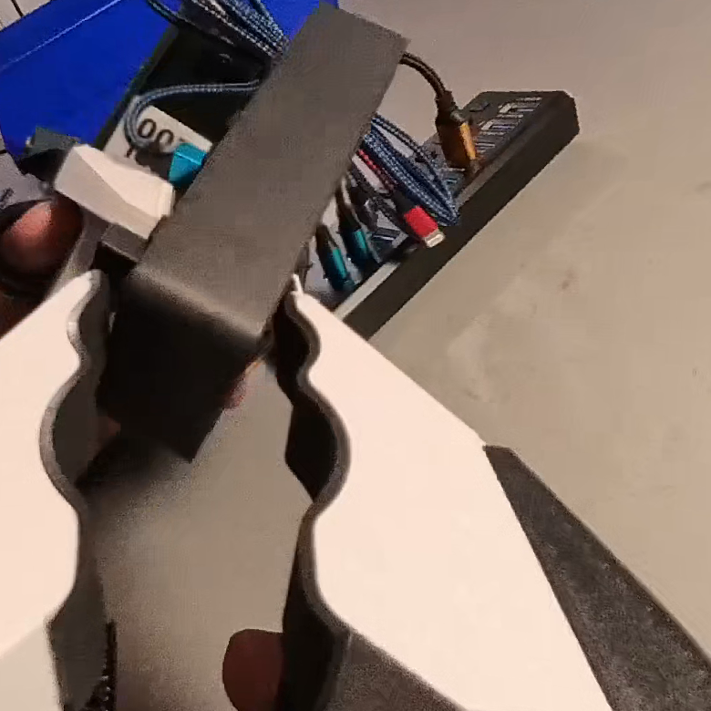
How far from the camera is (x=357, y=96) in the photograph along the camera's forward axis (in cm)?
16.4

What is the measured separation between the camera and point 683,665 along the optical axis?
7.7 cm

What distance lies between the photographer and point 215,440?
0.922 ft

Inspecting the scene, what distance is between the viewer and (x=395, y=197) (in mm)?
263

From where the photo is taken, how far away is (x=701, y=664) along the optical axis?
78 millimetres

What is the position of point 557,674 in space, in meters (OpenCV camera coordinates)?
(0.017, 0.029, 0.073)

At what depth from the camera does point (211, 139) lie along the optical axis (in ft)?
0.993

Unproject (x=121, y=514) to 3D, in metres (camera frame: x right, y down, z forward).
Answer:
(-0.091, 0.061, 0.267)

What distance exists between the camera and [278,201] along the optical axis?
0.142m

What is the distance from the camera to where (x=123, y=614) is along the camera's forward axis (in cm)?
23.2

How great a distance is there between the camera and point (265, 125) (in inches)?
5.94
